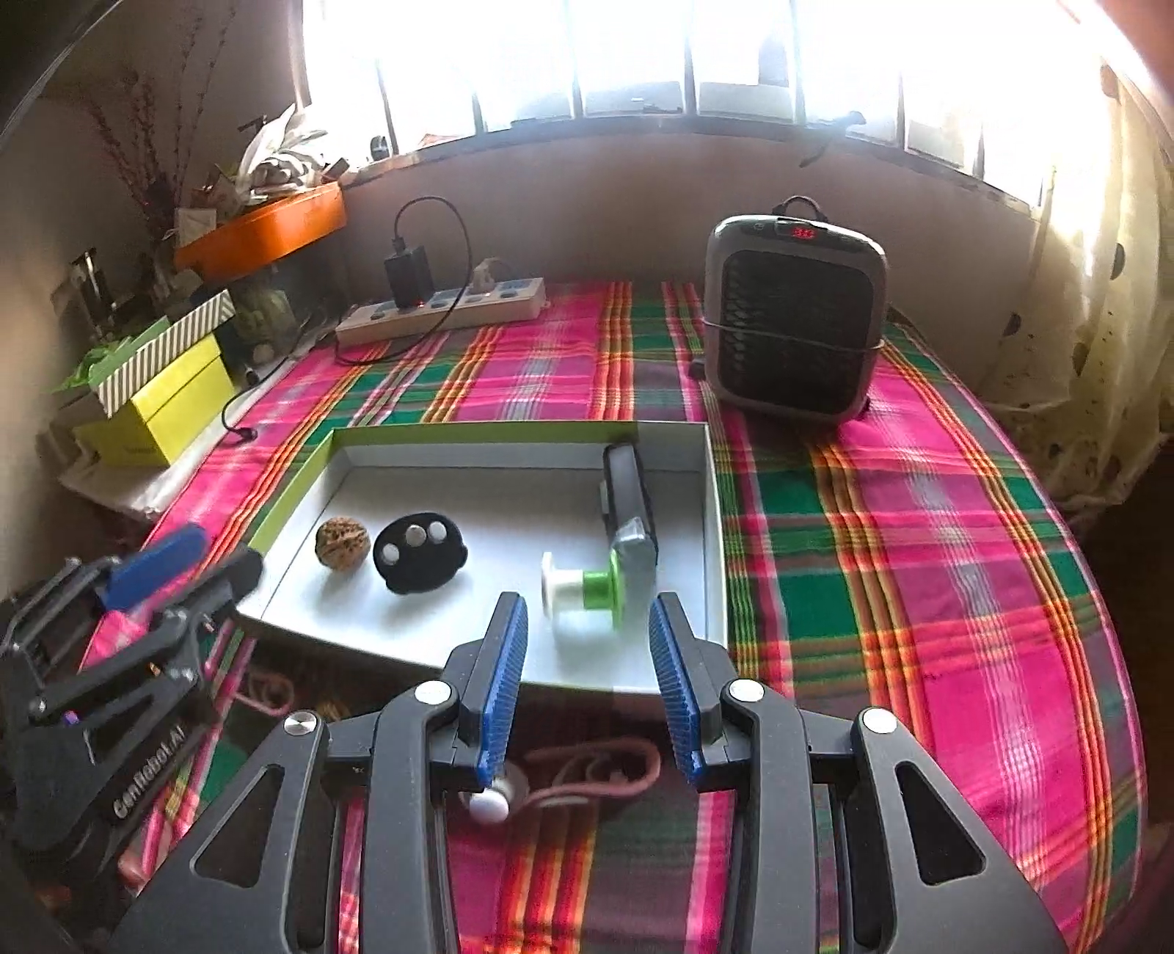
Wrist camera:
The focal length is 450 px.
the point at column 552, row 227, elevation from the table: 70 mm
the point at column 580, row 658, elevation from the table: 0 mm
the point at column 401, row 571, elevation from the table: 16 mm
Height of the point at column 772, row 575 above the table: 0 mm
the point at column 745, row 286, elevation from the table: 91 mm
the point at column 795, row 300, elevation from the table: 89 mm
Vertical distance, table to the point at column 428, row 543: 21 mm
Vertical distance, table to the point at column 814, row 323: 77 mm
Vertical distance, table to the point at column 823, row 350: 61 mm
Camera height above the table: 177 mm
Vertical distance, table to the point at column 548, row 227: 71 mm
